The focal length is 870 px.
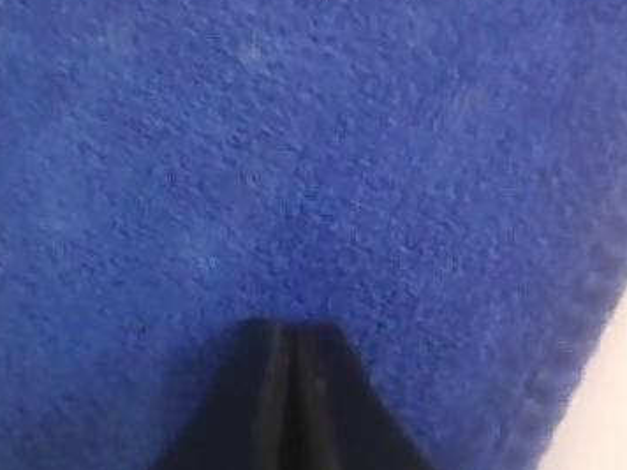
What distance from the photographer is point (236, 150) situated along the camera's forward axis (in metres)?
0.116

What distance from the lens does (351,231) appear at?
11.7 centimetres

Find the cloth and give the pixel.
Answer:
(168, 41)

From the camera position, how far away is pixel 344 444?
0.087 m

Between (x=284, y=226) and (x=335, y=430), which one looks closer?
(x=335, y=430)

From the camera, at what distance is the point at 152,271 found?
119 mm

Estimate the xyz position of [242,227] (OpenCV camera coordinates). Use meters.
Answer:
(-0.010, -0.001, 0.118)

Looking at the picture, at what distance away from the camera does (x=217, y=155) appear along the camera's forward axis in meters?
0.116

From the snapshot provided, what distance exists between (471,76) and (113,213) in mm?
51

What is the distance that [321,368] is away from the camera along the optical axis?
103mm

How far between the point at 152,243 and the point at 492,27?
0.054 metres

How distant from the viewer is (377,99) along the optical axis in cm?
11.4

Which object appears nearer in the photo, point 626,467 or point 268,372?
point 268,372

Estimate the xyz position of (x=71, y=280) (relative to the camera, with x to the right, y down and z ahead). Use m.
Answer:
(-0.033, 0.006, 0.120)

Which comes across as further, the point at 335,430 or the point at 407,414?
the point at 407,414

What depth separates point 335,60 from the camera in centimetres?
11.3
